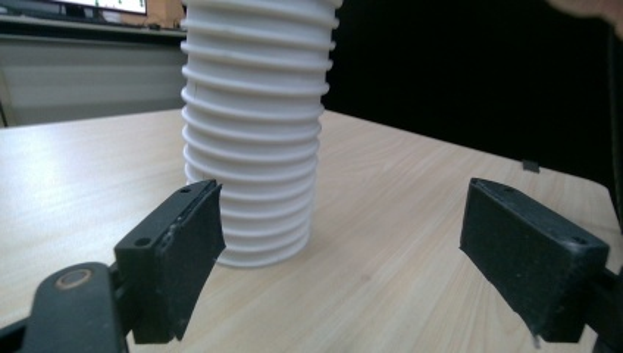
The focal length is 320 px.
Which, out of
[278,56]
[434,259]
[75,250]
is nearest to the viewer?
[278,56]

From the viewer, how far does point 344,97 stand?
0.810 metres

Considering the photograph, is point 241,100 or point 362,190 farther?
point 362,190

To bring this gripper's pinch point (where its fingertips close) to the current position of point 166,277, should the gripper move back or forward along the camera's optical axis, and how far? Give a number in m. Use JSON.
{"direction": "back", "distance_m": 0.047}

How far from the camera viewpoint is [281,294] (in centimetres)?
18.5

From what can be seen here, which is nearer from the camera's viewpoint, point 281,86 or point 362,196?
point 281,86

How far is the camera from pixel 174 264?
2.76 inches

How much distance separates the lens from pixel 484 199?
0.288 ft

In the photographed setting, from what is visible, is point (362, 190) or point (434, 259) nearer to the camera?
point (434, 259)

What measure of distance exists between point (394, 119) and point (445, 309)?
603 millimetres

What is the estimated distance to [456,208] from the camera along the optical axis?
1.043ft

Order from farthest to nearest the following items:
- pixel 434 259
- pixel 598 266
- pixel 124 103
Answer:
pixel 124 103, pixel 434 259, pixel 598 266

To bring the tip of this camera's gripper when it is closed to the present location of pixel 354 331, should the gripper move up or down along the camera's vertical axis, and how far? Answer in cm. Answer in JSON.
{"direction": "down", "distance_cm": 7.4}

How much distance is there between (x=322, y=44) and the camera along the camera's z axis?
169 mm

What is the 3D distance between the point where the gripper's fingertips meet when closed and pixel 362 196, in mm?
207

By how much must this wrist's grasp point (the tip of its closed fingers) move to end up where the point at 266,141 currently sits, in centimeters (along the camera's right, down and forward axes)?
(-3.4, -2.6, 5.9)

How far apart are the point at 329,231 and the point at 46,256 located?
0.185 m

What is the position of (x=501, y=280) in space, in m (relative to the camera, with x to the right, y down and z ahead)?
(0.049, 0.026, 0.081)

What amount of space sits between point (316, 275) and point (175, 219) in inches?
5.65

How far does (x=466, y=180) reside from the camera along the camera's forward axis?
0.395 meters

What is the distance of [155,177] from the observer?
0.304 m

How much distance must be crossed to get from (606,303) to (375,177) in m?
0.306

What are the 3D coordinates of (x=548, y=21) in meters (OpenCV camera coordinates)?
(0.396, -0.259, 0.528)

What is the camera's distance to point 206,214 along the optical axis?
88 millimetres

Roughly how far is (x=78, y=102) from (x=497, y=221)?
1.699 metres

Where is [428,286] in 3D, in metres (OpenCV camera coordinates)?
(0.076, 0.071, 0.206)

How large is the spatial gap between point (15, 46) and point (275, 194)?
153.3 cm
